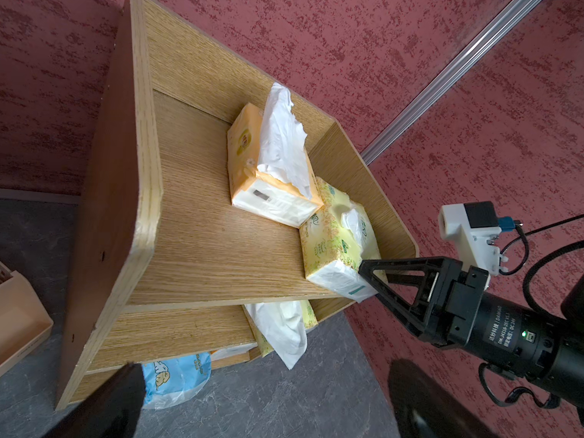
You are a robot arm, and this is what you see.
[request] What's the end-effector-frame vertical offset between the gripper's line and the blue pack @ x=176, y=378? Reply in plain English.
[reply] Should be 10.9 inches down.
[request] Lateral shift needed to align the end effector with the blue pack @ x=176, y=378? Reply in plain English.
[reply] About 5.4 inches left, I think.
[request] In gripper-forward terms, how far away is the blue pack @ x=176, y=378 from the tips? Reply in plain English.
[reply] 7.4 inches or so.
